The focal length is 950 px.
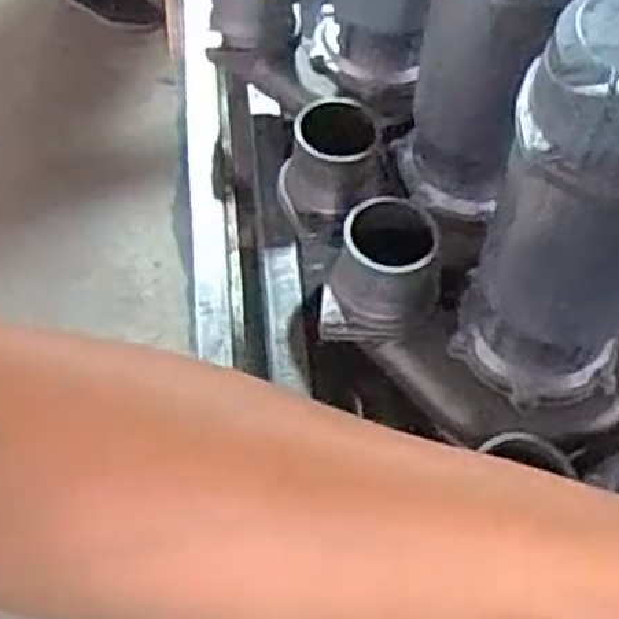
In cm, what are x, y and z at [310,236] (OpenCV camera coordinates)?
(0.2, -6.5, 84.6)

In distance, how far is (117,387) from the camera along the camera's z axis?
1.073ft

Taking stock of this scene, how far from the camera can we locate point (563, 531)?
29.8cm

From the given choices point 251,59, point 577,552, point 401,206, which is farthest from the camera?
point 251,59

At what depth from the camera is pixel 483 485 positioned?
0.309m

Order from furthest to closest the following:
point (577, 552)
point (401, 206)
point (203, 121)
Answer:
point (203, 121)
point (401, 206)
point (577, 552)

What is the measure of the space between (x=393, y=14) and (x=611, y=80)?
0.384 metres

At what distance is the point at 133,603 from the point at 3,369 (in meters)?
0.092

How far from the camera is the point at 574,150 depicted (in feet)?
1.743

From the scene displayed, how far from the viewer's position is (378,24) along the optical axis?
0.856 metres

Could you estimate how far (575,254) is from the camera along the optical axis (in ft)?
1.901

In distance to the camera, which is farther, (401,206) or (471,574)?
(401,206)

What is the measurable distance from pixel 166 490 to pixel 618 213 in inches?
13.53

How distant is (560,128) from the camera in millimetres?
529

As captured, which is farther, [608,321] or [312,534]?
[608,321]

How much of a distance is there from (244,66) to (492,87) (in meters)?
0.291

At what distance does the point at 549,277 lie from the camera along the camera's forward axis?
1.985 ft

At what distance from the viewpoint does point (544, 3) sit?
2.058 feet

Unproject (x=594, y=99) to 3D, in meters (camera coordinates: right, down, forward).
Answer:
(0.154, -0.114, 0.504)

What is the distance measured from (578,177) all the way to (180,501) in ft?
1.098

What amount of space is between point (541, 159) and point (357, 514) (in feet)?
1.022

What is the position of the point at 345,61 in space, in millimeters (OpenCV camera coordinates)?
(35, -238, 899)
